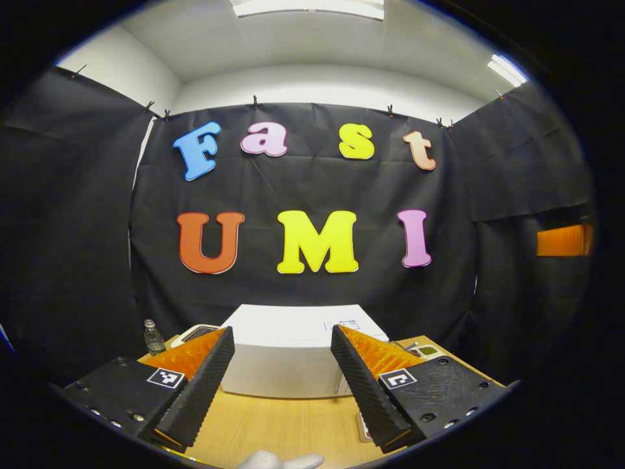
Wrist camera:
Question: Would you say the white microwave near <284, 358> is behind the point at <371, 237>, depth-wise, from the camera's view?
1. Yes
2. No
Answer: 2. No

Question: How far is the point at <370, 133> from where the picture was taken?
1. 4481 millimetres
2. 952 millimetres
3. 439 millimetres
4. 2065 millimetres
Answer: 2. 952 millimetres

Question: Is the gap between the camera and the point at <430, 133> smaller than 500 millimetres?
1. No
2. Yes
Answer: 1. No

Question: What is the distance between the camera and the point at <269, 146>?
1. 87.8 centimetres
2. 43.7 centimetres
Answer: 1. 87.8 centimetres

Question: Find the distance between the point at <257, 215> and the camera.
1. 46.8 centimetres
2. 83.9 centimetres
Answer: 2. 83.9 centimetres

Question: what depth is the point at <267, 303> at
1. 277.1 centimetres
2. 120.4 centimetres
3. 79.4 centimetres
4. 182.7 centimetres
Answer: 3. 79.4 centimetres

